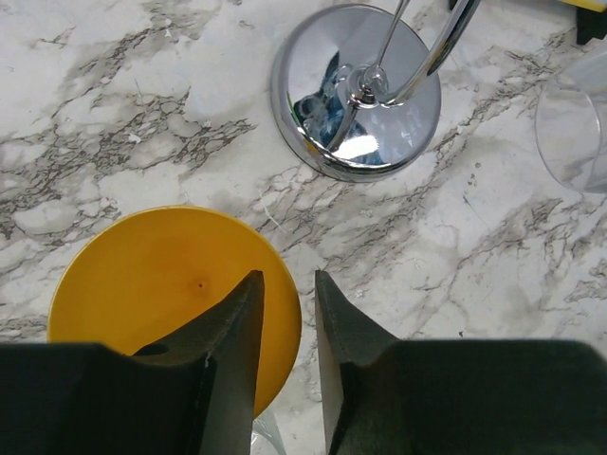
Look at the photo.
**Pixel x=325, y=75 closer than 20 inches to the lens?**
yes

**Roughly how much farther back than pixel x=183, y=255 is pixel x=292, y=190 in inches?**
6.0

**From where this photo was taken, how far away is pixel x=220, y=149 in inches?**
11.5

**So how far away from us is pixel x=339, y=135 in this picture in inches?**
11.5

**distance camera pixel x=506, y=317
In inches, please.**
13.7

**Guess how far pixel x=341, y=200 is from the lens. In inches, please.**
12.4

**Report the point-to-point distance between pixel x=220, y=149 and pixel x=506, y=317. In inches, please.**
11.9

